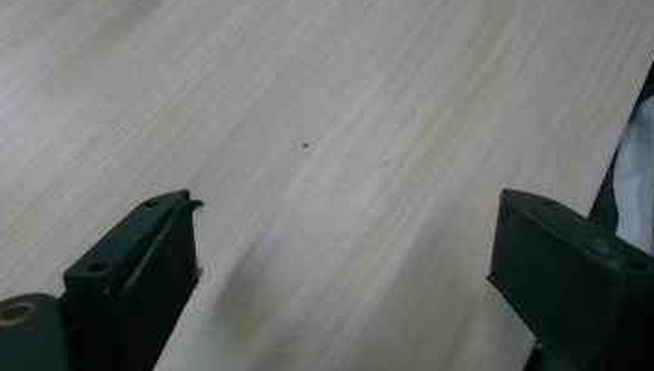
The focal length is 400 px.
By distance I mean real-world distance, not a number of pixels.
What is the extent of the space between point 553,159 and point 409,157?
4.4 centimetres

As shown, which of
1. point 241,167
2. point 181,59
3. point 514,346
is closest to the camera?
point 514,346

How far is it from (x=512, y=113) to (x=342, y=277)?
0.078 meters

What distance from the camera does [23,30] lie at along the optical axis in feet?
0.545

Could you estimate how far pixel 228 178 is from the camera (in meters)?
0.130

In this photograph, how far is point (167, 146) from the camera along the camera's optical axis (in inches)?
5.39

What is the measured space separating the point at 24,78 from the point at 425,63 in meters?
0.157

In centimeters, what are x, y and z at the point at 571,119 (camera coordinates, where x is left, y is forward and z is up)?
(-7.9, 13.1, 2.1)

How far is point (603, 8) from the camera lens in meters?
0.149

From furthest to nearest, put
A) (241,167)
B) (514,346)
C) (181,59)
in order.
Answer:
(181,59) > (241,167) > (514,346)

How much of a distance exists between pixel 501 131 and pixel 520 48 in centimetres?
3.6

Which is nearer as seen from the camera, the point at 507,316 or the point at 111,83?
the point at 507,316

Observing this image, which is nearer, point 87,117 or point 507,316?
point 507,316

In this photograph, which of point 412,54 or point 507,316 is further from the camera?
point 412,54

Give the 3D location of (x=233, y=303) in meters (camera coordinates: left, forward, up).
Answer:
(0.027, 0.114, -0.034)

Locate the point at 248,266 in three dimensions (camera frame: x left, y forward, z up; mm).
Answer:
(23, 118, -24)

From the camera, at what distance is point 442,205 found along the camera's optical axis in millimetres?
122

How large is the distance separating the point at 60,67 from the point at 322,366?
0.151 meters

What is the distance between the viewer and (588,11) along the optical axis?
0.488 ft

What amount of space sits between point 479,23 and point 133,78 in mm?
132

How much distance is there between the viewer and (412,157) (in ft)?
0.425

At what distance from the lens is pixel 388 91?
0.461 feet

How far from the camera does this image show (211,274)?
0.118 meters
